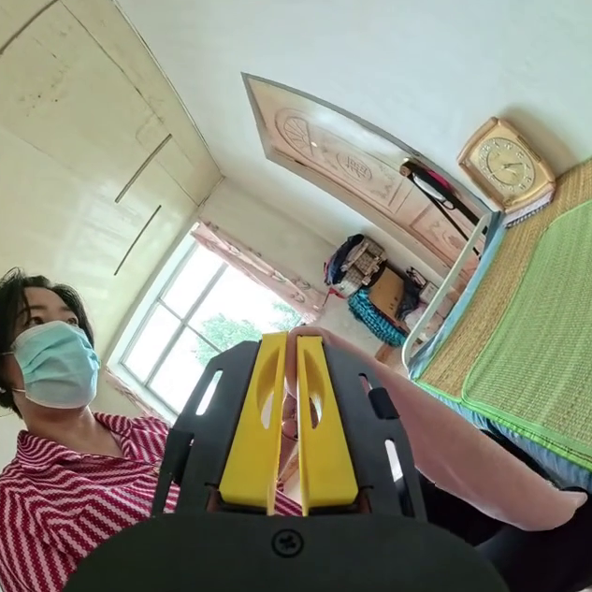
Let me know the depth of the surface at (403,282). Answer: 2.59 m
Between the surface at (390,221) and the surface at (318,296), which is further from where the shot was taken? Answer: The surface at (318,296)
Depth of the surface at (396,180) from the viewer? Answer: 1.62 m
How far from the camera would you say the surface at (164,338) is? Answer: 3.62 m
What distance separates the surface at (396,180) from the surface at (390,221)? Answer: 0.62 m
